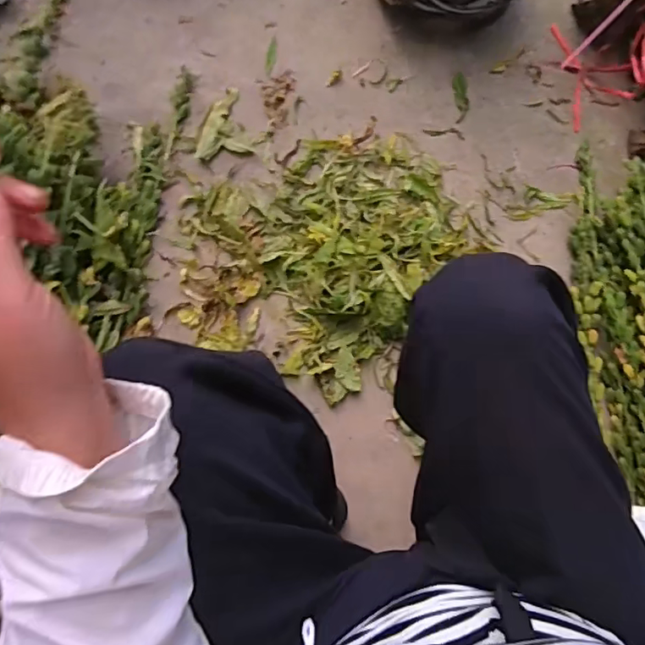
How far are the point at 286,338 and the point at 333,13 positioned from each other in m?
0.527

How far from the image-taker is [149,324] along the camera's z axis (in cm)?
80.1

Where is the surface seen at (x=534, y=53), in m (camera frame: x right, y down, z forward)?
(0.347, -0.440, 0.788)

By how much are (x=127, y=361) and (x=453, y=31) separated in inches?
29.96

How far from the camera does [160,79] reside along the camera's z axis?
0.833 metres

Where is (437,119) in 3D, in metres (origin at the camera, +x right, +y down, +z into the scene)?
(0.184, -0.321, 0.789)

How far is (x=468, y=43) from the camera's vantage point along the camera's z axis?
31.56 inches

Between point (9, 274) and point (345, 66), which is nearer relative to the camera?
point (9, 274)

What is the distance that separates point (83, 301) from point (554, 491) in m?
0.640

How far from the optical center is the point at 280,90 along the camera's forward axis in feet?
2.674

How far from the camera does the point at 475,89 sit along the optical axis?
2.596 ft

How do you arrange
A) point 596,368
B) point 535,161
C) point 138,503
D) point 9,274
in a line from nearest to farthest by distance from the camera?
point 9,274 < point 138,503 < point 596,368 < point 535,161

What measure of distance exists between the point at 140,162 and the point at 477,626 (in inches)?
29.25

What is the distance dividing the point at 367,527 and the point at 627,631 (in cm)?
41.1

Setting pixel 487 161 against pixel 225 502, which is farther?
pixel 487 161

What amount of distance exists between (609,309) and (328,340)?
0.405 m

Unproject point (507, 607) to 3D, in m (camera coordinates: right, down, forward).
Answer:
(0.122, 0.185, 0.334)

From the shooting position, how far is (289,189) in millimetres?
792

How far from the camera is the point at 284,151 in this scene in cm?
80.9

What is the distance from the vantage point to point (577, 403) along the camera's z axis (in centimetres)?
34.3

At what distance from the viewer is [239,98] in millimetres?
819

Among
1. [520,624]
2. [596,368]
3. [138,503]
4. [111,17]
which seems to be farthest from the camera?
[111,17]

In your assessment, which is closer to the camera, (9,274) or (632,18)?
(9,274)
